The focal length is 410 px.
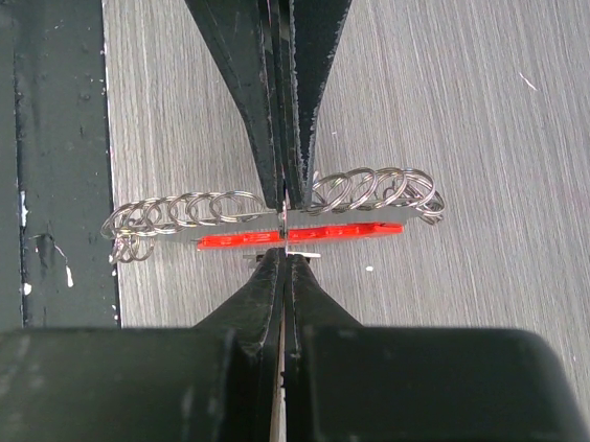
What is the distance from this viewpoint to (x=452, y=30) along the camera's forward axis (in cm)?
37.2

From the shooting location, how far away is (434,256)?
0.343 metres

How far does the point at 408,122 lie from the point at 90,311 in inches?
11.41

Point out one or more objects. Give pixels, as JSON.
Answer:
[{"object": "red bar", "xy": [353, 230]}]

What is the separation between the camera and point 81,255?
0.285m

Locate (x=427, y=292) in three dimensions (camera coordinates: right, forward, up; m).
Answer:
(0.109, 0.338, -0.058)

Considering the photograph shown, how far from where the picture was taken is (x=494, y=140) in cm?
36.8

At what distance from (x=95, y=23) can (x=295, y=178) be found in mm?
269

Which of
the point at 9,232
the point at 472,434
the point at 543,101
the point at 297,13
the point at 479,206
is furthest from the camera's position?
the point at 543,101

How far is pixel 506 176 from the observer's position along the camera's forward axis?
14.44 inches

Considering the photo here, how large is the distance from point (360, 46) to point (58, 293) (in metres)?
0.306

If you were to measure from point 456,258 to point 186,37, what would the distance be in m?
0.285

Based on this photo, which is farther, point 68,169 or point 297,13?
point 68,169

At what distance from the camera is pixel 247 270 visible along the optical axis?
309mm

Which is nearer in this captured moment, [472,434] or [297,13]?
[472,434]

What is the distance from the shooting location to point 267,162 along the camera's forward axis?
0.408ft

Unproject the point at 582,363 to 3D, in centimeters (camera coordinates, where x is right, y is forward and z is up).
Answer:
(25.3, 36.1, -12.5)

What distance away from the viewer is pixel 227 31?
9.5 cm
